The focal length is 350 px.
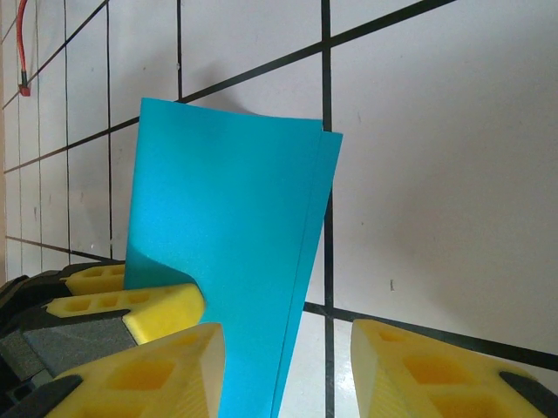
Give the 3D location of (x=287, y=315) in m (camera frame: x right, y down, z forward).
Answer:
(0.004, 0.042, 0.141)

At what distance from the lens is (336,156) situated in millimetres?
126

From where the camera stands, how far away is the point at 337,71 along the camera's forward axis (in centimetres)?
12.5

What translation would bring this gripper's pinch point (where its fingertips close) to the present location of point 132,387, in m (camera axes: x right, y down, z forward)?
(-0.033, 0.002, -0.021)

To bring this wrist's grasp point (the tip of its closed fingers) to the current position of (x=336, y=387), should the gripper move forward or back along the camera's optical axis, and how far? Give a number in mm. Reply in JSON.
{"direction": "forward", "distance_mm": 35}

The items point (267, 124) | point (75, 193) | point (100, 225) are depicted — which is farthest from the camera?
point (75, 193)

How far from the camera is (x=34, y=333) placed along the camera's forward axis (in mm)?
126

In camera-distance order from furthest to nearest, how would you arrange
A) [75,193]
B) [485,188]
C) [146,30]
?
[75,193] → [146,30] → [485,188]

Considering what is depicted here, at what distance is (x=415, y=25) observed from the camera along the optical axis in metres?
0.106

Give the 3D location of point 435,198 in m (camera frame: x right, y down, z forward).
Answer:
(0.047, -0.004, 0.103)

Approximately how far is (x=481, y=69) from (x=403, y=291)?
2.70 inches

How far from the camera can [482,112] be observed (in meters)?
0.094

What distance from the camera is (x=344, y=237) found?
0.124 m

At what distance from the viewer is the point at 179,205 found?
0.153 meters

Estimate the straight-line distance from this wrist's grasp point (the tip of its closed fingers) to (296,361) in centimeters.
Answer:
5.5

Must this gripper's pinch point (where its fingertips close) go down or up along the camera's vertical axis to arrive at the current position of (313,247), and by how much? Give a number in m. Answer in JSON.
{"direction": "up", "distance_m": 0.021}

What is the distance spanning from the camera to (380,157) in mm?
115

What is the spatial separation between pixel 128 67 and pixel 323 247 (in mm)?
200

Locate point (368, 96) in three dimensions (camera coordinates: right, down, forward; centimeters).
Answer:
(3.1, -4.0, 11.7)

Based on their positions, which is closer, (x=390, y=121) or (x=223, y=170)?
(x=390, y=121)

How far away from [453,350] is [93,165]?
0.296 metres

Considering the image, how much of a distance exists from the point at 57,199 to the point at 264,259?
0.313 meters

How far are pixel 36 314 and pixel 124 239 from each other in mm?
114

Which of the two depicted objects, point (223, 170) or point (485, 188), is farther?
point (223, 170)

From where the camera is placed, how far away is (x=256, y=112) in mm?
153

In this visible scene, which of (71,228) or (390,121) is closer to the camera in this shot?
(390,121)
